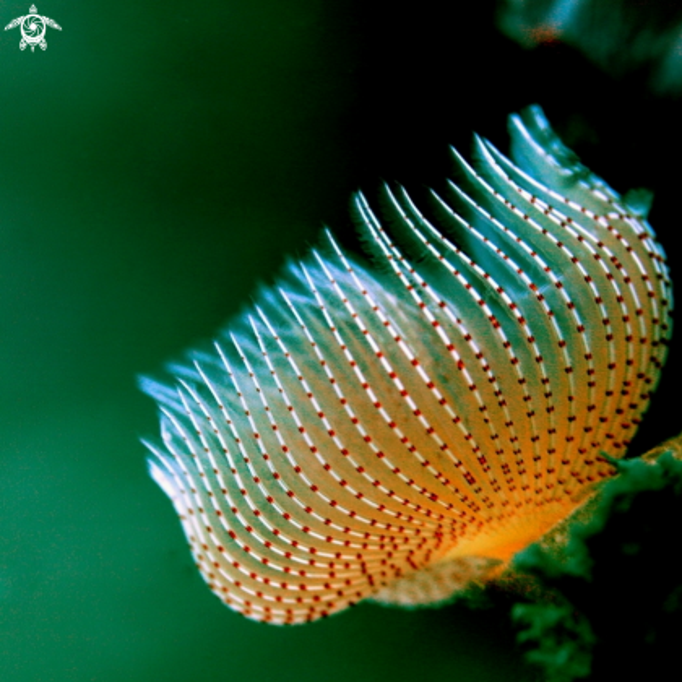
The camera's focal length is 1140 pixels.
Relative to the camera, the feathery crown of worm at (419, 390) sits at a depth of 3.2 inches.
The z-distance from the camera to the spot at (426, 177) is 3.7 inches.
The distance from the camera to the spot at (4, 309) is 4.0 inches.
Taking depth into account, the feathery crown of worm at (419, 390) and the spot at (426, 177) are 0.8 inches apart.
